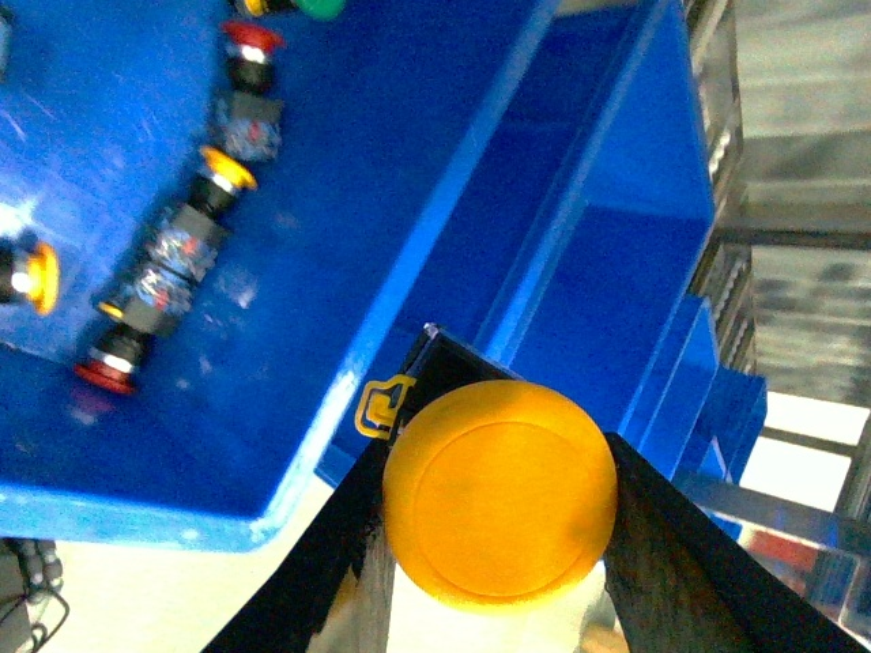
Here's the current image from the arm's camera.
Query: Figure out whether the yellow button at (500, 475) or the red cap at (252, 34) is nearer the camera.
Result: yellow button
